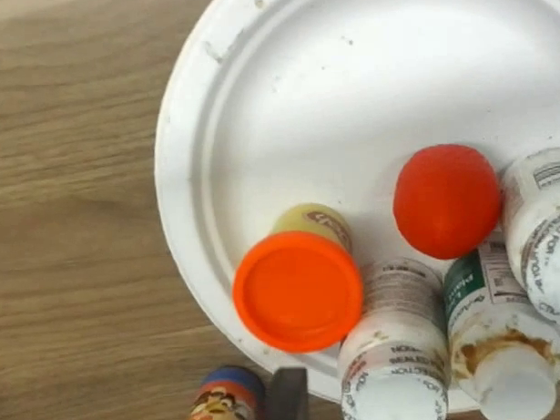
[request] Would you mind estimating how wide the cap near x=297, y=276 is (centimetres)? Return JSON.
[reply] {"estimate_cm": 5.0}
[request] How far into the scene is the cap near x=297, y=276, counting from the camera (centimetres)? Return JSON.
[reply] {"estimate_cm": 25.6}
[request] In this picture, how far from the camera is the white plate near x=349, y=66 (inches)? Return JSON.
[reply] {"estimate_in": 10.5}
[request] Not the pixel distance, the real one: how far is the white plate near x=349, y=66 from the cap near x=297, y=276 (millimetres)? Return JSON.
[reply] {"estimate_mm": 88}
